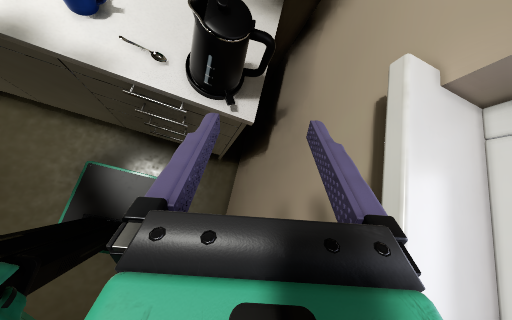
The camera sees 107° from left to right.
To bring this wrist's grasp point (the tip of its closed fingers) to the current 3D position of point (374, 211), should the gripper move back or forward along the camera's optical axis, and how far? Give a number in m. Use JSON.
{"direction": "back", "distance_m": 0.083}

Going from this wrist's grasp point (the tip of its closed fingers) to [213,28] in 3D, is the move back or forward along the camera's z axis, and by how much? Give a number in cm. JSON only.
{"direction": "forward", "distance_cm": 22.9}

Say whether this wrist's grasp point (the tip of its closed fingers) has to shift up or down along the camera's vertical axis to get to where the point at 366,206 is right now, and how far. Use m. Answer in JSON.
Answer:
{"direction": "down", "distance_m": 0.050}

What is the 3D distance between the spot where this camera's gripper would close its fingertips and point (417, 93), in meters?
0.216

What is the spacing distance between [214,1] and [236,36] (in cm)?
8.4

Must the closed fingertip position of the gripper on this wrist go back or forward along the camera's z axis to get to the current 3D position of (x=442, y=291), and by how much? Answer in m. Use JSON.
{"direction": "forward", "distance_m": 0.030}

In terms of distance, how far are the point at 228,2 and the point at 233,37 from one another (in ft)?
0.261

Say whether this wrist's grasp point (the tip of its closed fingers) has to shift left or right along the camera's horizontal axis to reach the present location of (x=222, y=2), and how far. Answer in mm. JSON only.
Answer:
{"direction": "left", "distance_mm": 74}

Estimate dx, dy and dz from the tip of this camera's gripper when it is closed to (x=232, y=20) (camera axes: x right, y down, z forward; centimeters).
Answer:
(-5.7, -26.7, 24.1)

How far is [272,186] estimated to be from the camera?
72.1 cm

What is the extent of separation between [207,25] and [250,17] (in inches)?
4.07

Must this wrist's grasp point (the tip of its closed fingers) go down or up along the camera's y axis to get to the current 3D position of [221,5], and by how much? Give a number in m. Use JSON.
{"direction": "up", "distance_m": 0.281}

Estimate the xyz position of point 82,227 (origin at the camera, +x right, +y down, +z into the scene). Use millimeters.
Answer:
(-694, 270, 765)

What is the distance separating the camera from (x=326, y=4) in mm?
731

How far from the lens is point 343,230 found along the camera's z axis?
0.203 feet

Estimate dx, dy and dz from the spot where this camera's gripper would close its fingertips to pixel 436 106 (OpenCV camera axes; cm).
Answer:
(22.6, -4.0, 8.2)

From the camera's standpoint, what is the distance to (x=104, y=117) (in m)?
1.083

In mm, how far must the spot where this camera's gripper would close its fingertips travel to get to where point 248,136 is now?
1317

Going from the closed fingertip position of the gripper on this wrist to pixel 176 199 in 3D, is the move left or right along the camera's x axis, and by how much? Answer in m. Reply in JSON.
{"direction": "left", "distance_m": 0.041}

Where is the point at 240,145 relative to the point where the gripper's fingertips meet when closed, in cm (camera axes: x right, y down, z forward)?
(-13.3, -8.9, 139.5)
